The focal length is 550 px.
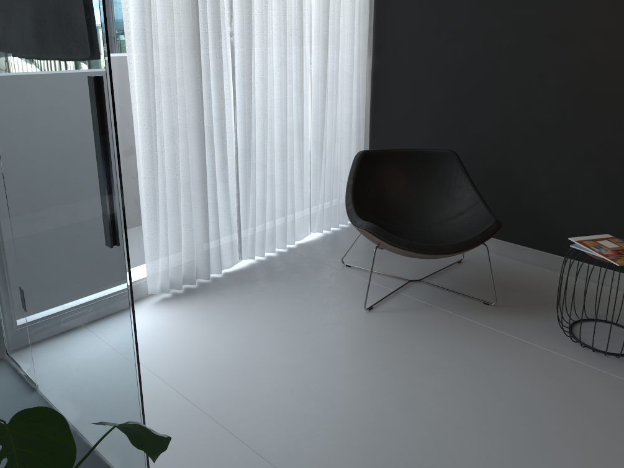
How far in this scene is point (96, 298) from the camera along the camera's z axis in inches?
54.8

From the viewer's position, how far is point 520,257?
3379 millimetres

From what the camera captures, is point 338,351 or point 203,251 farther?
point 203,251

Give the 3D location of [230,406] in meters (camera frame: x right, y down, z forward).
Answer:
(-0.31, 0.65, 2.15)

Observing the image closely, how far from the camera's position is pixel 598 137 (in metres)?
2.89

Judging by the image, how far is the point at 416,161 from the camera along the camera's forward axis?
127 inches

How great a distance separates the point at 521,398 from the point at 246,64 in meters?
2.08

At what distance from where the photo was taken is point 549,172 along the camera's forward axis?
312 cm

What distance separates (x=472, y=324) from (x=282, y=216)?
1.34 metres

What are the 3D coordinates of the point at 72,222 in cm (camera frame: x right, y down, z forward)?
(-56, -3, 129)

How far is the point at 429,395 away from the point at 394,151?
1.50m

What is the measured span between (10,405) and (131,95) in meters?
1.59

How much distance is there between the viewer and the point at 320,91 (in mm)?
3403

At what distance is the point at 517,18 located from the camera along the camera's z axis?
2.99m

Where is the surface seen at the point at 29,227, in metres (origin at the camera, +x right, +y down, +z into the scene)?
(-0.63, -0.02, 1.22)

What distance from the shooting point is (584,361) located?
7.94ft

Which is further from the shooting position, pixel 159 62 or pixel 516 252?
pixel 516 252

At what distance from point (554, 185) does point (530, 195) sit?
16 centimetres

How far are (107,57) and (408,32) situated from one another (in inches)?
104

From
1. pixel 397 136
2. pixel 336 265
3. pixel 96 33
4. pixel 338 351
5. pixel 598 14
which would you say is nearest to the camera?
pixel 96 33

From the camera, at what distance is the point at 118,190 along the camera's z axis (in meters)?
1.37

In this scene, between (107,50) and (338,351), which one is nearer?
(107,50)

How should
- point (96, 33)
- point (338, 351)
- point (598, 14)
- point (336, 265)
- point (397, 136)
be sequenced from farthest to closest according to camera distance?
point (397, 136), point (336, 265), point (598, 14), point (338, 351), point (96, 33)
